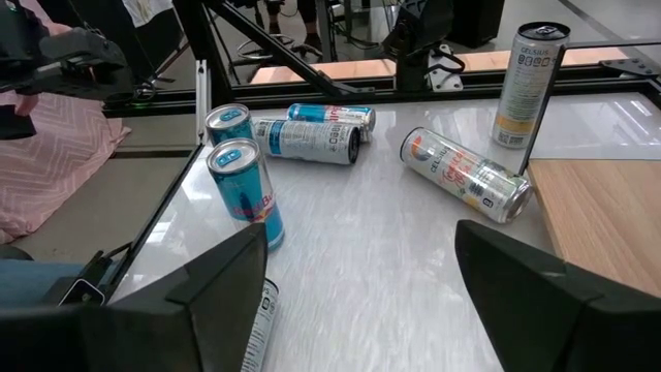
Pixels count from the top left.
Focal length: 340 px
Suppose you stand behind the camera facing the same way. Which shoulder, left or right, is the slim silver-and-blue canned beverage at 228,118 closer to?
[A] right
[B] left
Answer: [B] left
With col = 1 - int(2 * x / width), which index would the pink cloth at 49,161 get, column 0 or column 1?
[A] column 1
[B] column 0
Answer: [A] column 1
